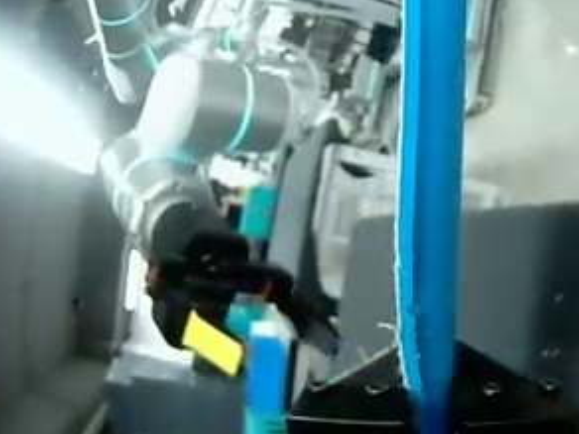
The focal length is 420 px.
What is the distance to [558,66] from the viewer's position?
4.009ft

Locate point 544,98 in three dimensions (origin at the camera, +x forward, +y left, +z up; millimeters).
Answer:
(1277, -905, 446)

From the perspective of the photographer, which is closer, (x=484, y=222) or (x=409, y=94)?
(x=409, y=94)

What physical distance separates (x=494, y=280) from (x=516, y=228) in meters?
0.05

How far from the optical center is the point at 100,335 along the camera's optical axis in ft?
18.99

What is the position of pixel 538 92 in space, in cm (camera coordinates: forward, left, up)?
(132.4, -91.1, 48.3)

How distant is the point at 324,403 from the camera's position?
8.9cm

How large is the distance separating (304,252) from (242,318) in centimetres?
88.1

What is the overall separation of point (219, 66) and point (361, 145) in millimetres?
3120

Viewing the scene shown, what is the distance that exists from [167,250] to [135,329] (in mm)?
6185

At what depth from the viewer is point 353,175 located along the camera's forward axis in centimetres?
147.3

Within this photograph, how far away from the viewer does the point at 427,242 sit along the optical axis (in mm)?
76

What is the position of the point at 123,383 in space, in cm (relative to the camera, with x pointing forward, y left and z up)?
(173.3, 82.2, -73.5)

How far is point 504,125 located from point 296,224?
93.5 centimetres

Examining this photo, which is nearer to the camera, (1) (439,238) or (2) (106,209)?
(1) (439,238)

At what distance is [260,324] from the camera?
6.078 feet

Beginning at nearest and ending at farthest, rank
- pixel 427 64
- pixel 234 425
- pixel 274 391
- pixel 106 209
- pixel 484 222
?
pixel 427 64 → pixel 484 222 → pixel 274 391 → pixel 234 425 → pixel 106 209

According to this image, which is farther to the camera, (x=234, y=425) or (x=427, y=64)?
(x=234, y=425)

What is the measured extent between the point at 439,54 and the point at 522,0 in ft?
6.61

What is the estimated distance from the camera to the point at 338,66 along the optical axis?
160.99 inches

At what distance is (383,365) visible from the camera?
101 millimetres

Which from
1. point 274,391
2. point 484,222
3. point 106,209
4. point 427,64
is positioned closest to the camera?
point 427,64

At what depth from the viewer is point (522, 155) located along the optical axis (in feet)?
4.48
